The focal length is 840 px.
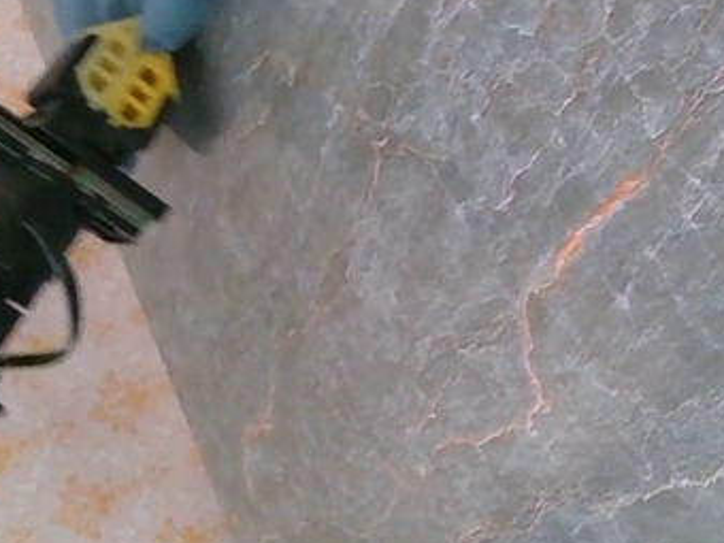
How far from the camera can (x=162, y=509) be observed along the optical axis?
75.6cm

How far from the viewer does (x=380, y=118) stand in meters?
0.334

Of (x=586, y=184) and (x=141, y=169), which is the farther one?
(x=141, y=169)

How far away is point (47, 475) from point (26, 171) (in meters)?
0.404

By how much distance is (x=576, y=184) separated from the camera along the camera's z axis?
0.256 m

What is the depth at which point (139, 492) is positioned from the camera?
0.749 meters

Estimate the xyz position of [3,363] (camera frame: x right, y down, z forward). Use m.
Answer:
(-0.168, 0.044, 0.406)

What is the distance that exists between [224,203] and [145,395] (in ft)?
1.076

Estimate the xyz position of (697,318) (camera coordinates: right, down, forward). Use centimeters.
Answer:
(9.6, 1.3, 23.1)

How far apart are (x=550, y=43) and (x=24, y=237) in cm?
26.3

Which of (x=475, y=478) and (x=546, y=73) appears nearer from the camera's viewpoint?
(x=546, y=73)

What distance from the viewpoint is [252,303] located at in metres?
0.516

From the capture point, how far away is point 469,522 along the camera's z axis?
377 mm

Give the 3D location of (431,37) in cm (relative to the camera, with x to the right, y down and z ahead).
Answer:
(2.5, -8.1, 29.3)

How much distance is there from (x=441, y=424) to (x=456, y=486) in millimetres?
32

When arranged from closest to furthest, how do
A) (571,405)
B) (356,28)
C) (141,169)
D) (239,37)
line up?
1. (571,405)
2. (356,28)
3. (239,37)
4. (141,169)

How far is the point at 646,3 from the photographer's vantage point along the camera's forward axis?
0.214m

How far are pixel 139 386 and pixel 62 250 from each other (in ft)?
1.231

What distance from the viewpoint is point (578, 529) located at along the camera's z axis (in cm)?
31.0

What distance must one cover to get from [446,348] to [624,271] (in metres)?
0.113

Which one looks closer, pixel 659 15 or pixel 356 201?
pixel 659 15

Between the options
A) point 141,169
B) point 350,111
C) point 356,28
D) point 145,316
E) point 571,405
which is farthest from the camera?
point 145,316

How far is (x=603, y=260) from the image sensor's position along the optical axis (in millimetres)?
255
